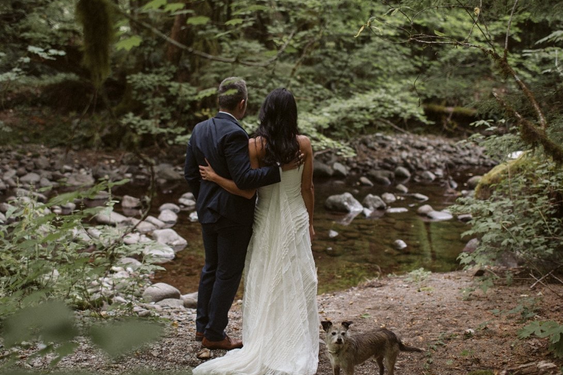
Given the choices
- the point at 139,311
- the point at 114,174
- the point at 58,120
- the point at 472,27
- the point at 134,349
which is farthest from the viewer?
the point at 58,120

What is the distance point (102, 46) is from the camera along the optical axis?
5.32 metres

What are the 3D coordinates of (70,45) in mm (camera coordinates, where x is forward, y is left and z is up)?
(14662, 6454, 4359)

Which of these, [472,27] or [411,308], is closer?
[472,27]

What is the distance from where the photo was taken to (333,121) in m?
11.6

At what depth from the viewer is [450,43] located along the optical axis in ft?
10.8

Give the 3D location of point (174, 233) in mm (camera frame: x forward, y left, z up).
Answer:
(8338, 1834, -789)

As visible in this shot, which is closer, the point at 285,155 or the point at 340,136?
the point at 285,155

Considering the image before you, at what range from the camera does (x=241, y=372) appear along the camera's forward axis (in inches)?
133

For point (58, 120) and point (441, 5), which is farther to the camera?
point (58, 120)

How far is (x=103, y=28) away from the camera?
5281 millimetres

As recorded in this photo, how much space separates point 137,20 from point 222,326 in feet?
11.8

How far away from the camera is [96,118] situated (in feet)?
48.4

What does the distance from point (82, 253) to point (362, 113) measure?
8.29 m

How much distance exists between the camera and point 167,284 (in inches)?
242

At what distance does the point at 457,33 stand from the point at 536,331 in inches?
457

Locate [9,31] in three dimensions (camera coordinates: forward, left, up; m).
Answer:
(11.48, 6.56, 3.76)

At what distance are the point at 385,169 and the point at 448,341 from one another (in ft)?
35.1

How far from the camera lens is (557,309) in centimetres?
428

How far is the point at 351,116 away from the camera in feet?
37.9

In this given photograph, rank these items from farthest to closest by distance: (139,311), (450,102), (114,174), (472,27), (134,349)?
(450,102) > (114,174) > (139,311) > (472,27) > (134,349)

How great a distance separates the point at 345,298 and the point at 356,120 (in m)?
8.26

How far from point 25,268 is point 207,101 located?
32.1ft
